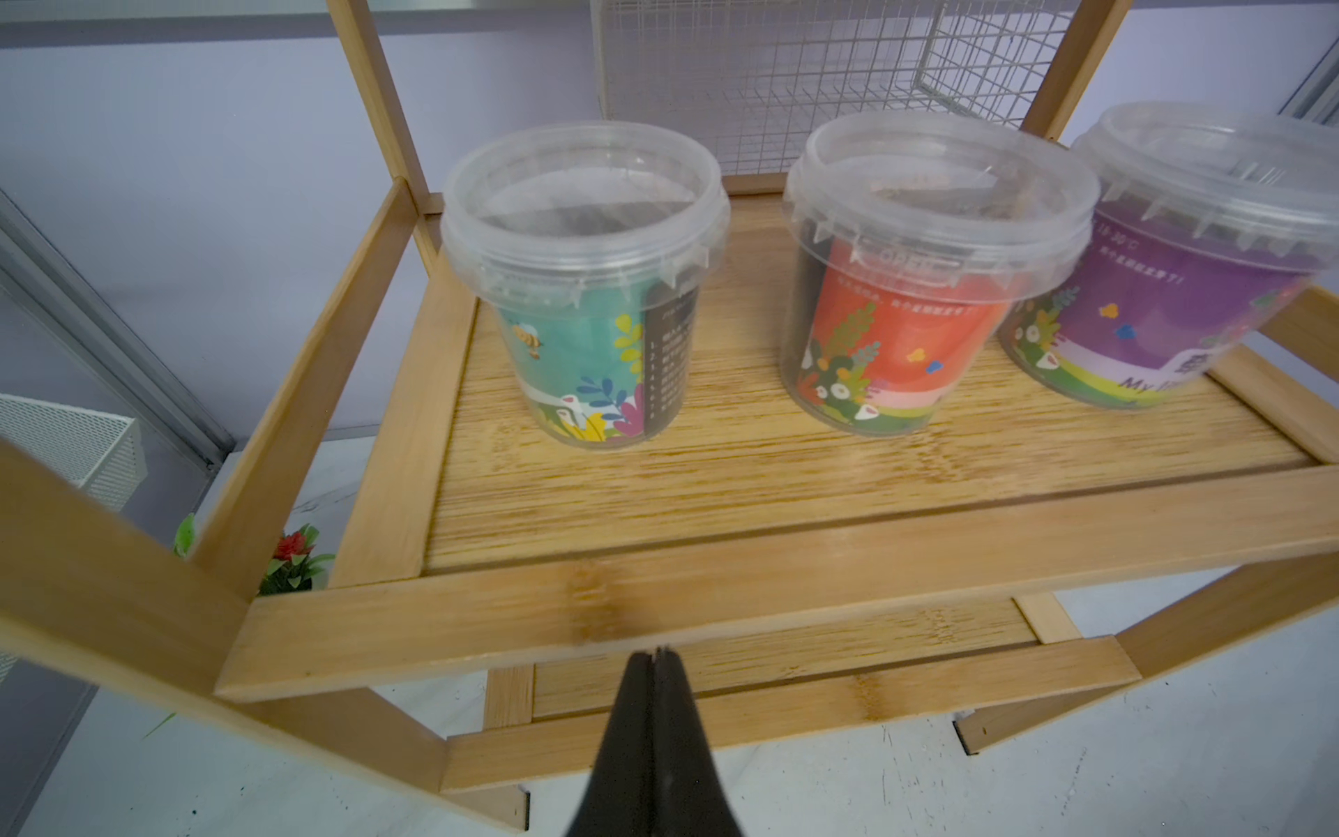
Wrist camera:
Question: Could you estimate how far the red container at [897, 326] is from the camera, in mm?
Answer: 116

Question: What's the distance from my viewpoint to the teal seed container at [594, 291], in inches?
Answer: 3.9

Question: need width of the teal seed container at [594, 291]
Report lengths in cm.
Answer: 6.0

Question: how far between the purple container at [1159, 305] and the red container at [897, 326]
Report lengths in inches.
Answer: 3.0

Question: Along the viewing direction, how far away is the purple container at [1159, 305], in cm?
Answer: 12.5

